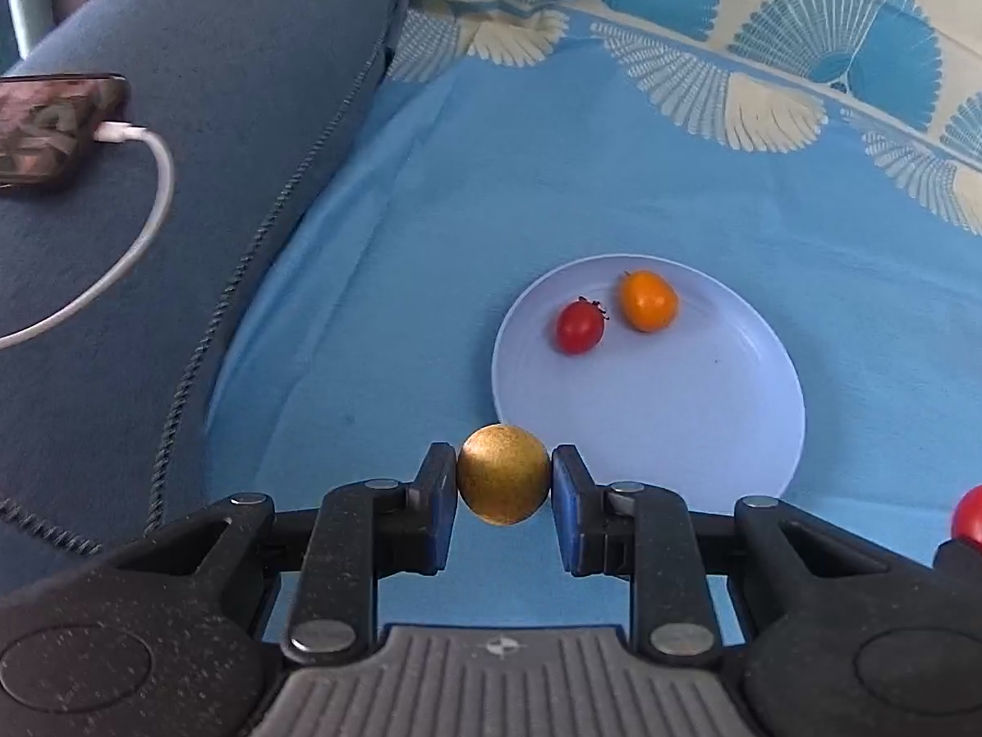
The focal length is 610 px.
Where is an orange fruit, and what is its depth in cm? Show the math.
Pixel: (647, 300)
Edge pixels: (639, 269), (657, 331)
Span in pixels = sqrt((657 - 639)^2 + (331 - 269)^2) = 65 px
Physical span ≈ 4.2 cm
Distance = focal length * physical span / span in pixels = 610 * 4.2 / 65 = 39.4 cm
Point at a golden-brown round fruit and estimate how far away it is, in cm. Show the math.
Pixel: (503, 472)
Edge pixels: (504, 425), (504, 525)
Span in pixels = 525 - 425 = 100 px
Physical span ≈ 2.3 cm
Distance = focal length * physical span / span in pixels = 610 * 2.3 / 100 = 14.0 cm
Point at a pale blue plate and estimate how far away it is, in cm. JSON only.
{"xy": [688, 411], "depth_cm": 36.6}
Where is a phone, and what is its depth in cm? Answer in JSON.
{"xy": [6, 144], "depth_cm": 20.5}
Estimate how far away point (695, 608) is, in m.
0.066
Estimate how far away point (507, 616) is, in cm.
28.7
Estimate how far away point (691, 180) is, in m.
0.494
